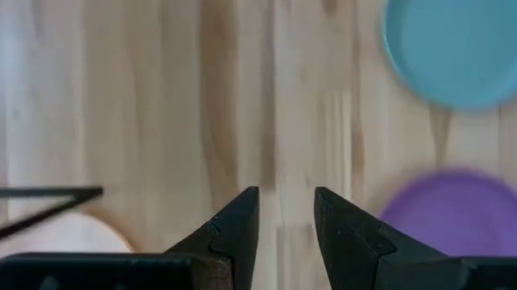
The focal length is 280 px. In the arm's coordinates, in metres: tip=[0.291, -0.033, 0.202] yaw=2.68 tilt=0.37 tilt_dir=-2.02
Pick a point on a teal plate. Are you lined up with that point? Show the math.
Teal plate: pixel (462, 46)
Spot straight below the gripper: (276, 171)
Gap right in the picture ≈ 0.221 m
Gap up in the picture ≈ 0.147 m
Picture right, in the arm's axes = (cos(yaw), sin(yaw)) = (cos(2.68), sin(2.68)) = (-0.895, 0.445)
Picture up, in the arm's axes = (-sin(yaw), cos(yaw)) = (-0.445, -0.895)
Move = gap right × picture right + gap up × picture up = 0.221 × (-0.895, 0.445) + 0.147 × (-0.445, -0.895) = (-0.263, -0.033) m
New position = tip + move = (0.291, -0.033) + (-0.263, -0.033) = (0.028, -0.066) m
Length of the move = √((-0.263)² + (-0.033)²) = 0.265 m
Lined up (within 0.02 m)? 0.265 ≥ 0.02, so no
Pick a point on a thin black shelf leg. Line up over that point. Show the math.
Thin black shelf leg: pixel (46, 215)
Spot straight below the gripper: (276, 171)
Gap right in the picture ≈ -0.265 m
Gap up in the picture ≈ -0.049 m
Picture right, in the arm's axes = (cos(yaw), sin(yaw)) = (cos(2.68), sin(2.68)) = (-0.895, 0.445)
Picture up, in the arm's axes = (-sin(yaw), cos(yaw)) = (-0.445, -0.895)
Move = gap right × picture right + gap up × picture up = -0.265 × (-0.895, 0.445) + (-0.049) × (-0.445, -0.895) = (0.259, -0.074) m
New position = tip + move = (0.291, -0.033) + (0.259, -0.074) = (0.550, -0.107) m
Length of the move = √(0.259² + (-0.074)²) = 0.269 m
Already lined up (within 0.02 m)? 0.269 ≥ 0.02, so no
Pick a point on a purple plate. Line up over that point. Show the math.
Purple plate: pixel (462, 212)
Spot straight below the gripper: (276, 171)
Gap right in the picture ≈ 0.224 m
Gap up in the picture ≈ -0.052 m
Picture right, in the arm's axes = (cos(yaw), sin(yaw)) = (cos(2.68), sin(2.68)) = (-0.895, 0.445)
Picture up, in the arm's axes = (-sin(yaw), cos(yaw)) = (-0.445, -0.895)
Move = gap right × picture right + gap up × picture up = 0.224 × (-0.895, 0.445) + (-0.052) × (-0.445, -0.895) = (-0.177, 0.146) m
New position = tip + move = (0.291, -0.033) + (-0.177, 0.146) = (0.114, 0.113) m
Length of the move = √((-0.177)² + 0.146²) = 0.229 m
Already lined up (within 0.02 m)? 0.229 ≥ 0.02, so no
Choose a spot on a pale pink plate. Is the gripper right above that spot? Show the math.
Pale pink plate: pixel (61, 235)
Spot straight below the gripper: (276, 171)
Gap right in the picture ≈ -0.250 m
Gap up in the picture ≈ -0.073 m
Picture right, in the arm's axes = (cos(yaw), sin(yaw)) = (cos(2.68), sin(2.68)) = (-0.895, 0.445)
Picture up, in the arm's axes = (-sin(yaw), cos(yaw)) = (-0.445, -0.895)
Move = gap right × picture right + gap up × picture up = -0.250 × (-0.895, 0.445) + (-0.073) × (-0.445, -0.895) = (0.256, -0.046) m
New position = tip + move = (0.291, -0.033) + (0.256, -0.046) = (0.547, -0.079) m
Length of the move = √(0.256² + (-0.046)²) = 0.260 m
Lined up (within 0.02 m)? 0.260 ≥ 0.02, so no
